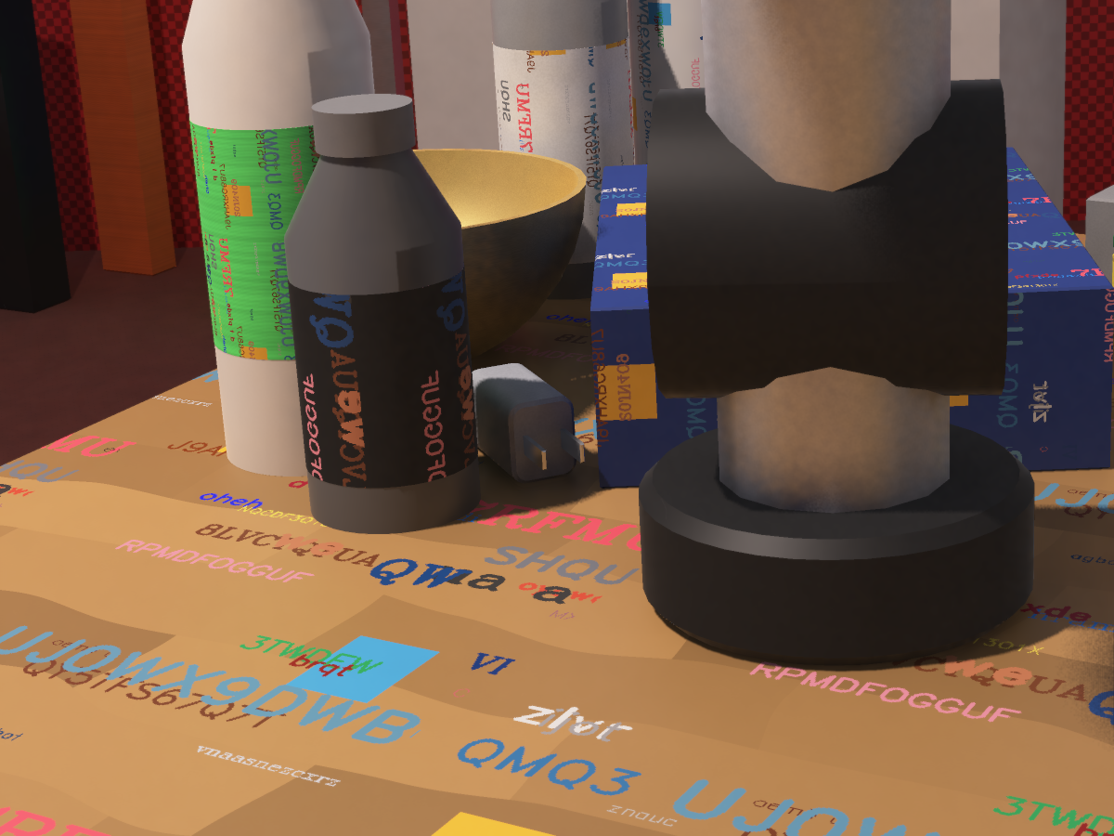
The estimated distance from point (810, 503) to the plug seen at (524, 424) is 148 mm.
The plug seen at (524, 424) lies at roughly 712 mm from the camera.
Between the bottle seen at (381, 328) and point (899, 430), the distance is 165 mm.
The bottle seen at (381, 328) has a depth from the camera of 664 mm.
